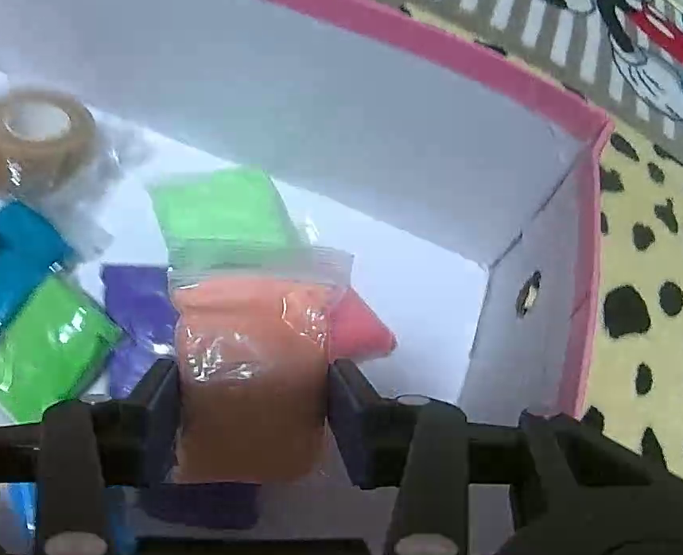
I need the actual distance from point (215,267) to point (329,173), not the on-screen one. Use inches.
4.6 inches.

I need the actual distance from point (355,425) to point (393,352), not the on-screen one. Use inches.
5.4 inches.

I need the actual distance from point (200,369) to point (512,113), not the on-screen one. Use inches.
5.2 inches.

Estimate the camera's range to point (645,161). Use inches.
13.2 inches.

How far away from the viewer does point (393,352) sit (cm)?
24.1 centimetres.

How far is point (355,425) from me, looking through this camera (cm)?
10.5 centimetres.

